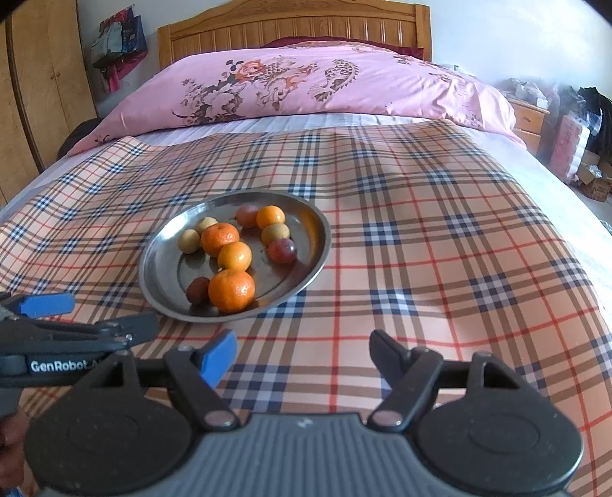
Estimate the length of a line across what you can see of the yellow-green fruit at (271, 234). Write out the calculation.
Real size ≈ 3.2 cm
Edges: (261, 238), (288, 228)
Apparent size = √((288 − 261)² + (238 − 228)²) = 29 px
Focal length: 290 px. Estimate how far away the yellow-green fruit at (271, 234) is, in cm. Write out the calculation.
Depth = focal length × real size / apparent size = 290 × 3.2 / 29 = 32.0 cm
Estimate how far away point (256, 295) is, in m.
0.27
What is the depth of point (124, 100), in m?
0.76
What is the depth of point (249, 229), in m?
0.35
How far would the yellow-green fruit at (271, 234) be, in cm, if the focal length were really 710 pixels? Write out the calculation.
Depth = focal length × real size / apparent size = 710 × 3.2 / 29 = 78.3 cm
